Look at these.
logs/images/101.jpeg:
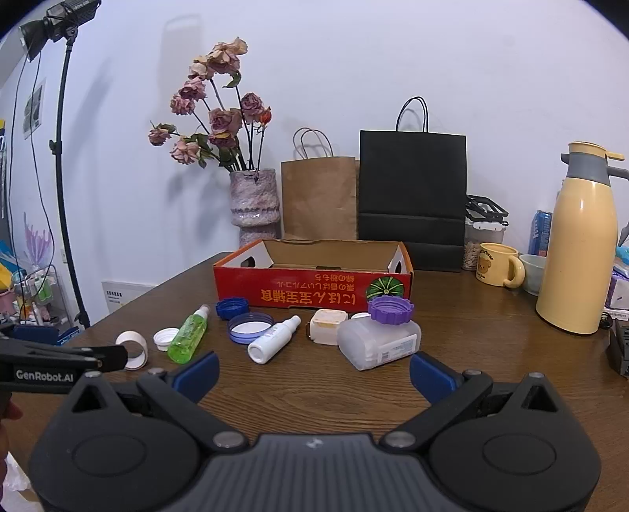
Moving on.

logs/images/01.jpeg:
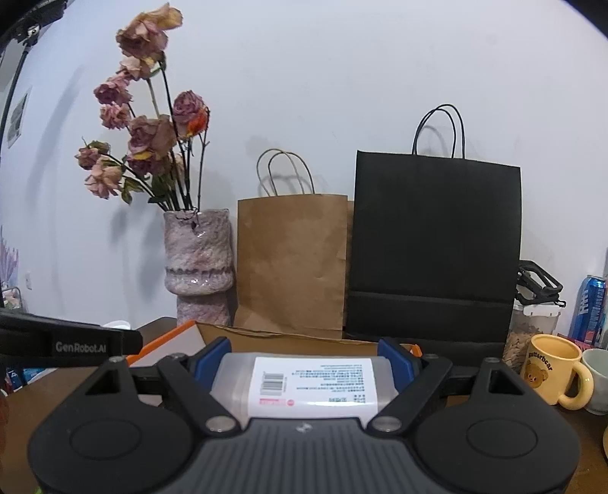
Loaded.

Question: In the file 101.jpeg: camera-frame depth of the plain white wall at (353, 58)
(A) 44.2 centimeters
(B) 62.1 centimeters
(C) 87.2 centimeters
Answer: (B) 62.1 centimeters

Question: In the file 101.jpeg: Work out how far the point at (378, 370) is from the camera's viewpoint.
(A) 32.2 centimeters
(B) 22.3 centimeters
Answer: (A) 32.2 centimeters

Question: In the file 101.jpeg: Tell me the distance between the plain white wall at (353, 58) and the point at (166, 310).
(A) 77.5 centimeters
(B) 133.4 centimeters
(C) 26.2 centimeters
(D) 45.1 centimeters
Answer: (A) 77.5 centimeters

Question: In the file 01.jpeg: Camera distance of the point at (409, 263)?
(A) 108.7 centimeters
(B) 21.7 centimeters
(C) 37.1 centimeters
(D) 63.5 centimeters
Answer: (C) 37.1 centimeters

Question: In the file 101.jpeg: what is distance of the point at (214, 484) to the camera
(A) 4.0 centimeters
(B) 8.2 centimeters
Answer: (A) 4.0 centimeters

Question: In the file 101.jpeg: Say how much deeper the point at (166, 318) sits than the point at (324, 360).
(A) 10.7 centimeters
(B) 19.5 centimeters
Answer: (A) 10.7 centimeters

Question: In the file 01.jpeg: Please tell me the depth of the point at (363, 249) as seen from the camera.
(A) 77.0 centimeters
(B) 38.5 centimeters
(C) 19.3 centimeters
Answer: (B) 38.5 centimeters

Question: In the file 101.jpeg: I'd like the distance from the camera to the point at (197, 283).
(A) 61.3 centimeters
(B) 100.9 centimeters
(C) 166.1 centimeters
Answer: (A) 61.3 centimeters

